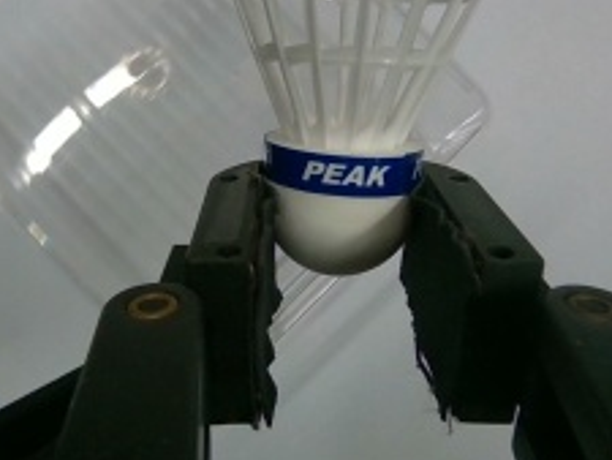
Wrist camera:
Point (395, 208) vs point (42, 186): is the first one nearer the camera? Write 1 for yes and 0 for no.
1

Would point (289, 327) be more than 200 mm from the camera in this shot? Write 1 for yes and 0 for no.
1

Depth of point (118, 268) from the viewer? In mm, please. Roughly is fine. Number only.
282

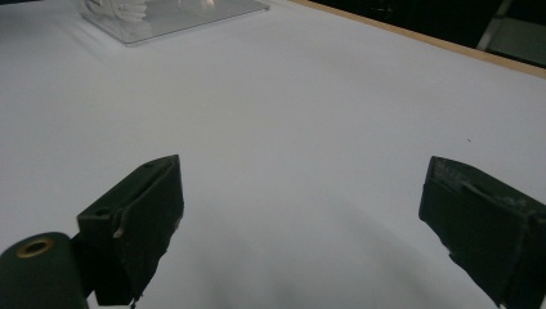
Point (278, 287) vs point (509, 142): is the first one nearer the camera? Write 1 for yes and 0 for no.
1

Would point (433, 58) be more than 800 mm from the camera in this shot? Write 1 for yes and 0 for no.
0

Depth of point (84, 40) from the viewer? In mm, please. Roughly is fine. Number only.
347

